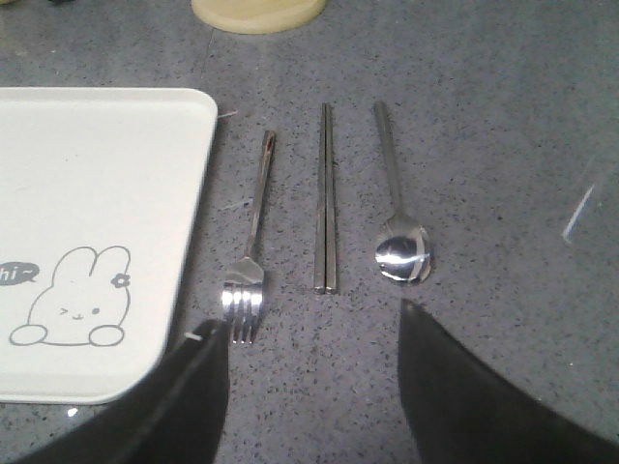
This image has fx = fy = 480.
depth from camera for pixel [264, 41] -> That's 48.2 cm.
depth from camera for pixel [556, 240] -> That's 31.9 cm.
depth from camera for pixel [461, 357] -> That's 9.0 cm.
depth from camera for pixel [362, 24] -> That's 49.8 cm.
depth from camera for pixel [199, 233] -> That's 33.0 cm.
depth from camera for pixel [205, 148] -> That's 36.7 cm.
